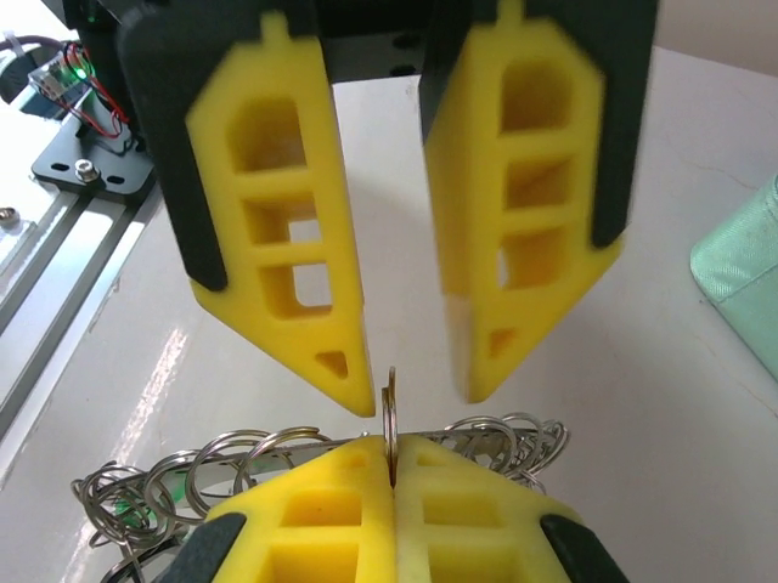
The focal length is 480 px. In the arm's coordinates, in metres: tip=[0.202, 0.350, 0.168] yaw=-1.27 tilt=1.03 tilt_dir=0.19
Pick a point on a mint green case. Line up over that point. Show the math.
Mint green case: at (744, 262)
Where the gripper would land: (332, 530)
Gap right in the image ≈ 0.248 m
Gap up in the image ≈ 0.155 m
Image right, in the arm's axes = (cos(yaw), sin(yaw)) = (cos(-1.27), sin(-1.27)) = (0.296, -0.955)
Image up, in the arm's axes = (-sin(yaw), cos(yaw)) = (0.955, 0.296)
Move = gap right × image right + gap up × image up = 0.248 × (0.296, -0.955) + 0.155 × (0.955, 0.296) = (0.221, -0.191) m
Goal = tip + move = (0.202, 0.350) + (0.221, -0.191) = (0.423, 0.159) m
Distance to move = √(0.221² + (-0.191)²) = 0.292 m
Already lined up (within 0.02 m)? 0.292 ≥ 0.02, so no
